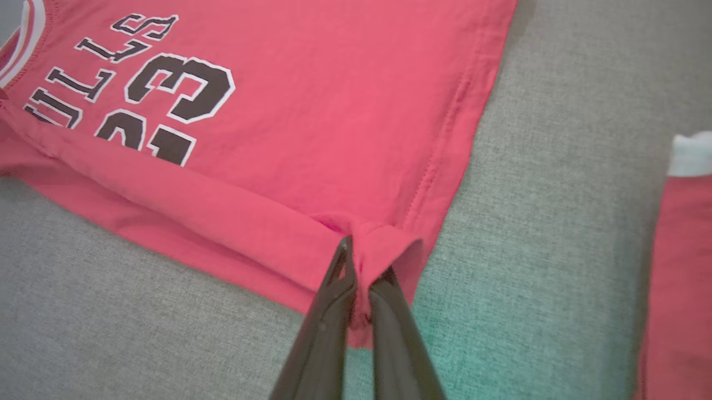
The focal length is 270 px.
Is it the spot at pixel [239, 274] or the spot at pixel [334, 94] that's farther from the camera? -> The spot at pixel [334, 94].
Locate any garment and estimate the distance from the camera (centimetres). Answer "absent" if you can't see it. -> [334, 100], 15cm
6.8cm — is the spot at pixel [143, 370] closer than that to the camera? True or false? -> False.
